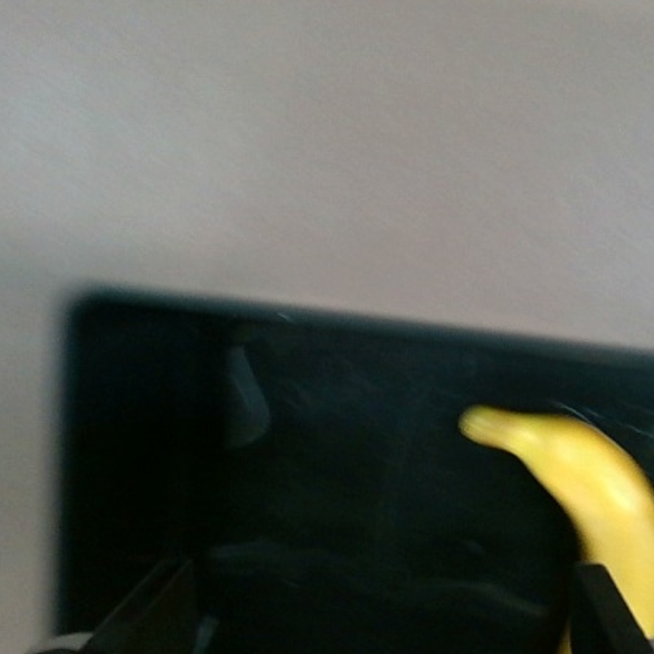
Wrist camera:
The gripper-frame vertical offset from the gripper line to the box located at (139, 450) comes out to 1.1 cm up.
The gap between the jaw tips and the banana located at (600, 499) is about 14.8 cm.
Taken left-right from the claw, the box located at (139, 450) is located 11.4 cm left.
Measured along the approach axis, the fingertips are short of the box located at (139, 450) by 11.6 cm.
